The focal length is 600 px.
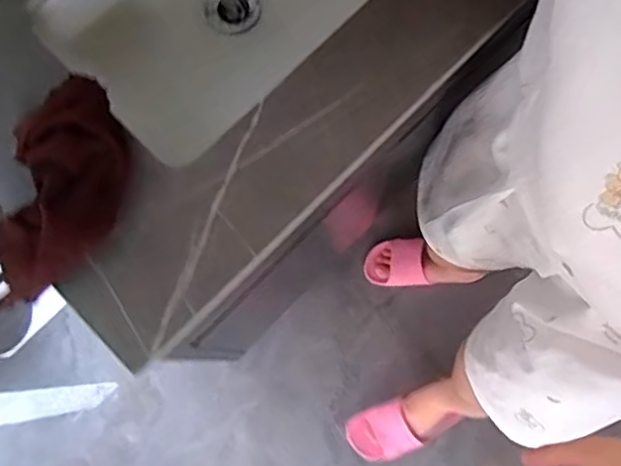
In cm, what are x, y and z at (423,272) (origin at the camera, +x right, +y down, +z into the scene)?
(23.2, 8.0, 123.8)

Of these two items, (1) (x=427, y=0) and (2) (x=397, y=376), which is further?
(2) (x=397, y=376)

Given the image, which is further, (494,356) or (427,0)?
(494,356)

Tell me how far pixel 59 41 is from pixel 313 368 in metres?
0.841

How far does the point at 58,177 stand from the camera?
44.2cm

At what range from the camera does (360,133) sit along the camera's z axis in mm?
488

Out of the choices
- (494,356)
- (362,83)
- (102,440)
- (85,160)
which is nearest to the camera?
(85,160)

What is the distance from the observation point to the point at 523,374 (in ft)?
1.898

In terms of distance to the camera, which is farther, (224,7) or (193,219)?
(224,7)

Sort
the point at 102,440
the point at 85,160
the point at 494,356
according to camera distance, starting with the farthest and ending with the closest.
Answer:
the point at 102,440 → the point at 494,356 → the point at 85,160

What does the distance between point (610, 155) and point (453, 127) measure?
13.86 inches

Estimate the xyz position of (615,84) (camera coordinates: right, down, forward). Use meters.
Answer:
(0.129, -0.063, 0.253)

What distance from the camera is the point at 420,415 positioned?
3.762 ft

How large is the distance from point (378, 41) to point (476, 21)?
0.271ft

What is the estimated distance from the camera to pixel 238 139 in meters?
0.488

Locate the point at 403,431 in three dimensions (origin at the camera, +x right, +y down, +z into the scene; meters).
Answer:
(0.177, 0.377, 1.144)

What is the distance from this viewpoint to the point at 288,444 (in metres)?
1.206

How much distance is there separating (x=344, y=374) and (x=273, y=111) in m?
0.844

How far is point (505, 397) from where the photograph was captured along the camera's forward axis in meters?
0.647

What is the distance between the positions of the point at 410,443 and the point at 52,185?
0.915 meters

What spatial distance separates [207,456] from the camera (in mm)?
1208

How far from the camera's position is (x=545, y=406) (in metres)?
0.599

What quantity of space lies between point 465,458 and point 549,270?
2.857 feet
